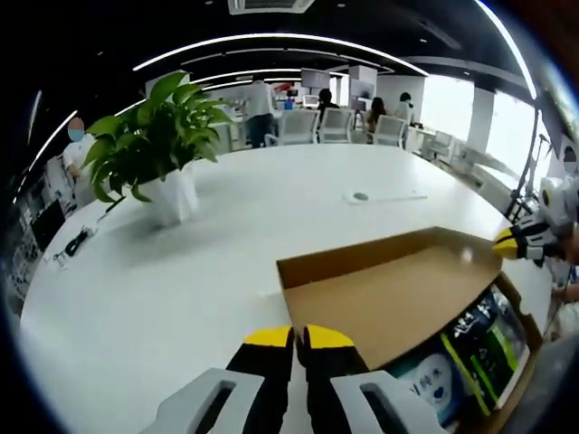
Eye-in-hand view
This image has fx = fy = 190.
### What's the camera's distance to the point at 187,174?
35.8 centimeters

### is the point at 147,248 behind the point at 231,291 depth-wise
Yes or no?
yes

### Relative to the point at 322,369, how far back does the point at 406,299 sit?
11.3 centimeters

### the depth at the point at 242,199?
46.2 centimeters

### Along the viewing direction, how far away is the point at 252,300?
25.0 centimeters

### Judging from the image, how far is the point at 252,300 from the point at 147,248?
28.4 centimeters

